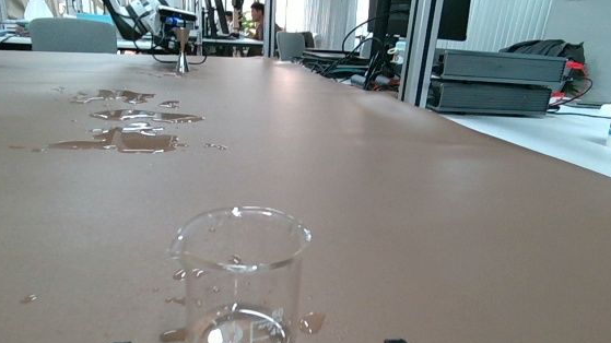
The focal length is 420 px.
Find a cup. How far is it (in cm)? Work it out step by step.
Pixel: (238, 255)
Edge pixels: (187, 295), (296, 310)
Apparent size = √((296 − 187)² + (310 − 295)²) = 110 px
Physical size ≈ 5.0 cm
Depth = focal length × physical size ÷ apparent size = 420 × 5.0 ÷ 110 = 19.1 cm
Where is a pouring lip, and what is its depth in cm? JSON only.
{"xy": [190, 260], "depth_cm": 17.9}
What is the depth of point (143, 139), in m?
0.50
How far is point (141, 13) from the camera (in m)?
1.17
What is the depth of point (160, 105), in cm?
70.1
